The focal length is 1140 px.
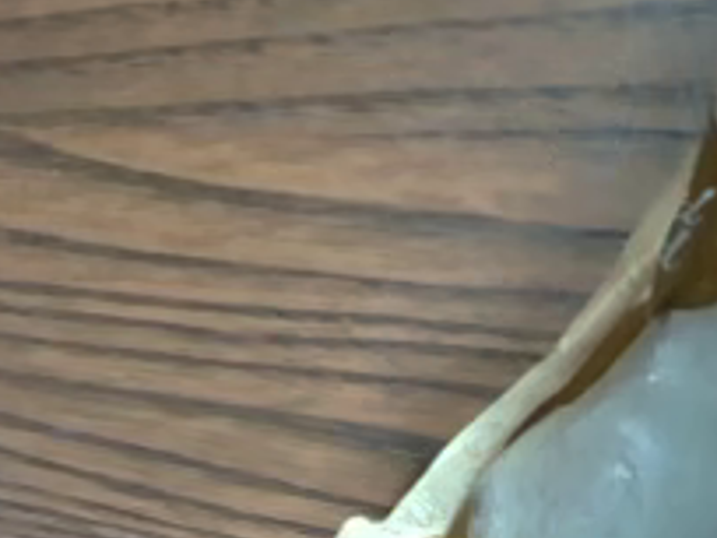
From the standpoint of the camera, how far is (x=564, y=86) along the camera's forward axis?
0.440 feet

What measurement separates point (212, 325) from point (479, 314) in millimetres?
41

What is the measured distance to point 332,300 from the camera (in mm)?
155

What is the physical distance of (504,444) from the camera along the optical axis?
0.14 m

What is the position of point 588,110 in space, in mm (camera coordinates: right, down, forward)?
(28, -19, 133)

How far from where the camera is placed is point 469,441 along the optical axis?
14.8 cm

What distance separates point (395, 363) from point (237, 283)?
0.085 ft

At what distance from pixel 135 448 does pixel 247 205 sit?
0.142 feet

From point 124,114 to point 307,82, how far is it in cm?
3.0

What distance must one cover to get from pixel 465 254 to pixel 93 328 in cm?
6.2

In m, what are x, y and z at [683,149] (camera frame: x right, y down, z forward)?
(0.038, -0.014, 0.129)

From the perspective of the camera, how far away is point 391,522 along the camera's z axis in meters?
0.16

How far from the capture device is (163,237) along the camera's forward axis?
6.53 inches

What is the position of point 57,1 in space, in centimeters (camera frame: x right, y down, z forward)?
(-4.2, -3.8, 16.6)

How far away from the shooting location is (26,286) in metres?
0.18

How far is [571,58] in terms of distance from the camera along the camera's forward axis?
13.3cm

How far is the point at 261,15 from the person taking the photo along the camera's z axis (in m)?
0.15
